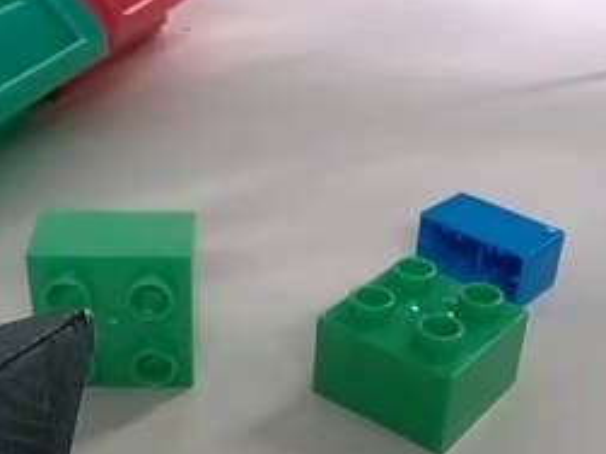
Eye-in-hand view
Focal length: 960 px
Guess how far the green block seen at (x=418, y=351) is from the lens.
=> About 18.5 cm.
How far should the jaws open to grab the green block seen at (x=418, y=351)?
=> About 4.0 cm.
